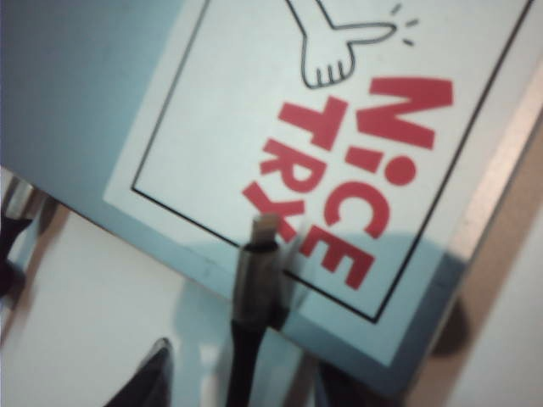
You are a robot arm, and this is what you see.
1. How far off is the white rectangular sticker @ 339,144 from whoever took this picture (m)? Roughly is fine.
The white rectangular sticker @ 339,144 sits about 0.09 m away.
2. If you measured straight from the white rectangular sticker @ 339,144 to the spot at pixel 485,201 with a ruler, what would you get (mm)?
About 33 mm, straight-line.
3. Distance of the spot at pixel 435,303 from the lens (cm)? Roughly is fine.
8 cm, roughly.
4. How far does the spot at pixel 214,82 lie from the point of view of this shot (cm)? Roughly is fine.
Somewhere near 10 cm.
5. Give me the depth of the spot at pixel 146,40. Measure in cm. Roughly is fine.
12 cm.
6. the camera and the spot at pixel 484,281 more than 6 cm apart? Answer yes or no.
Yes
